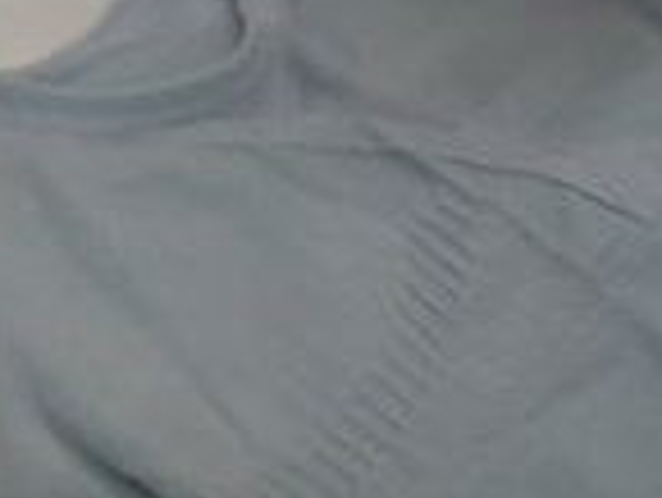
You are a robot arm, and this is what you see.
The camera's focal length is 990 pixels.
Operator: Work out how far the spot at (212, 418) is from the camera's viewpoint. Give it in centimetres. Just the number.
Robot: 21.7
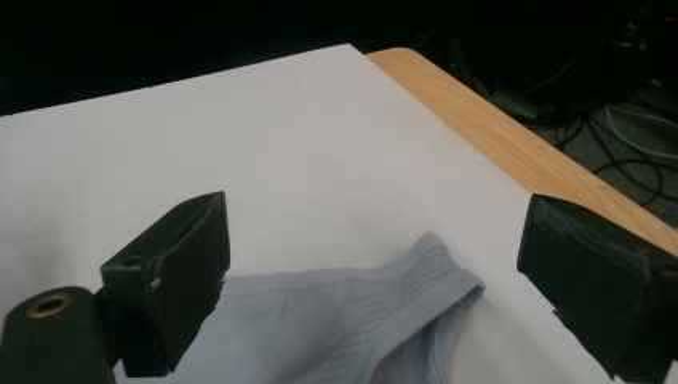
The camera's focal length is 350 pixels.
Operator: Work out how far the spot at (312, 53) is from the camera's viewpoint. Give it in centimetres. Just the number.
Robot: 43.6
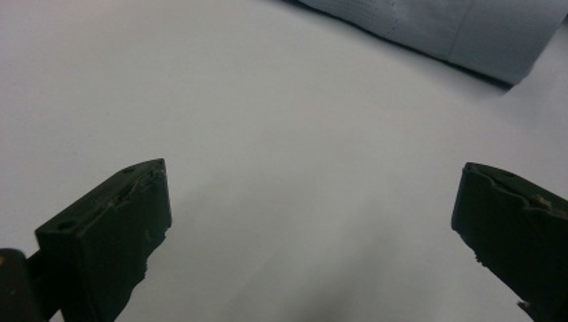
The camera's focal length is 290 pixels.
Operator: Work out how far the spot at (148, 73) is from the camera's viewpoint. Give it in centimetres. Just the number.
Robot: 22.0
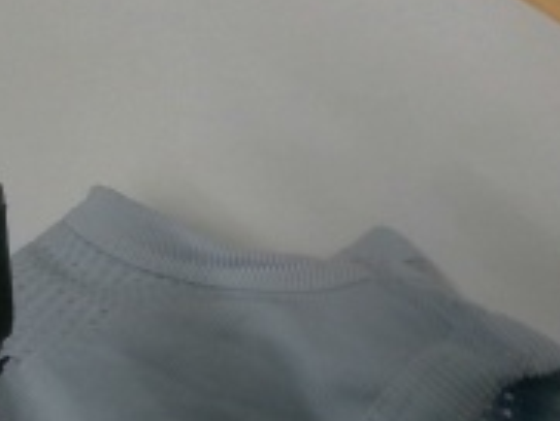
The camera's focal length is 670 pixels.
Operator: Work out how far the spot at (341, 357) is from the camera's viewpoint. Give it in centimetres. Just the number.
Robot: 15.9
